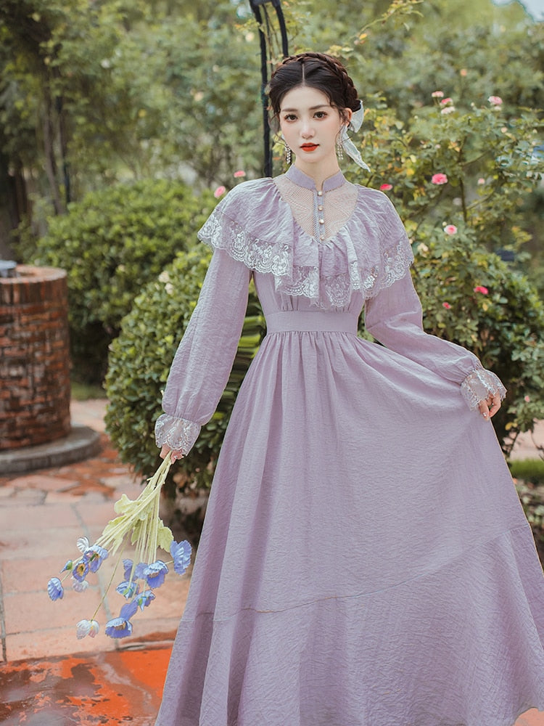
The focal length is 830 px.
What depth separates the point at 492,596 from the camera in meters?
2.13

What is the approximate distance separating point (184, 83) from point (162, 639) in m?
6.08

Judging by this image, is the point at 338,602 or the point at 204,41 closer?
the point at 338,602

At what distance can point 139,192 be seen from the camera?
6.91 metres

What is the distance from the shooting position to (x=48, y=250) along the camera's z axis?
663 centimetres

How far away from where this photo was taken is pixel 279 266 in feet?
6.82

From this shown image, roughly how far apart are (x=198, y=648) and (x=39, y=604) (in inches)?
46.2

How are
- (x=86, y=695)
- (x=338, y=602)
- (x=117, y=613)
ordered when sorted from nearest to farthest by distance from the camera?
(x=338, y=602) < (x=86, y=695) < (x=117, y=613)

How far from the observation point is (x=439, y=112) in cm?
370

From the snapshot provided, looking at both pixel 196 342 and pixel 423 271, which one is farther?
pixel 423 271

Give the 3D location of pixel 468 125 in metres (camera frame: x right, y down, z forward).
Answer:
(0.82, -0.99, 3.47)

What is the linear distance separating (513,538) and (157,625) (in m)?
1.38

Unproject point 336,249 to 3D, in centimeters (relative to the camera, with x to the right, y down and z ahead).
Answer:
(17, -29, 213)

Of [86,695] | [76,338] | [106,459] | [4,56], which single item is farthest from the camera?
[4,56]

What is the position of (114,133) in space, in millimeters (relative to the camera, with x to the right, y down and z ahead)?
(-1569, -2287, 8289)

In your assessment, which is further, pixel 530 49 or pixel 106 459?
pixel 530 49

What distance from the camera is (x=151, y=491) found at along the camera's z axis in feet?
6.88

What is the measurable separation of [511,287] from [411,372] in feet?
5.15

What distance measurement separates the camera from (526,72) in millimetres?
6688

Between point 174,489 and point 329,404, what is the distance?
5.29 feet

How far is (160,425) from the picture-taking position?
6.88 ft

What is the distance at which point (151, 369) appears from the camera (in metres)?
3.38

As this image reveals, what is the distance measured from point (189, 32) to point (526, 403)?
585cm
